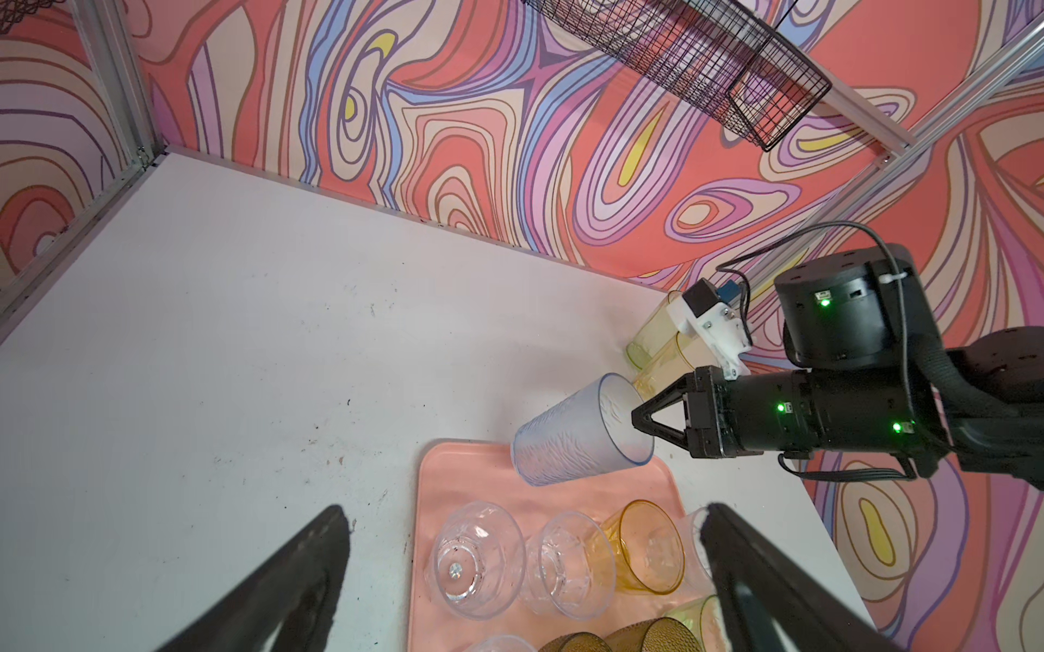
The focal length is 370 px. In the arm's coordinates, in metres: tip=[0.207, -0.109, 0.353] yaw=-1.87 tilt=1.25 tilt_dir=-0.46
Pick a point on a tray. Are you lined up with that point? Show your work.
Tray: pixel (465, 471)
Spot straight below the gripper: (354, 632)
Offset right in the picture ≈ 0.084 m
Offset up in the picture ≈ 0.144 m
Picture right, in the arm's axes = (cos(yaw), sin(yaw)) = (cos(-1.87), sin(-1.87)) = (-0.295, -0.956)
Picture up, in the arm's axes = (-sin(yaw), cos(yaw)) = (0.956, -0.295)
Move = offset right × picture right + offset up × picture up = 0.084 × (-0.295, -0.956) + 0.144 × (0.956, -0.295) = (0.113, -0.123) m
Target = tip + move = (0.207, -0.109) + (0.113, -0.123) = (0.320, -0.232) m
Length of the move = √(0.113² + (-0.123)²) = 0.167 m
Lined up (within 0.02 m)? 0.167 ≥ 0.02, so no
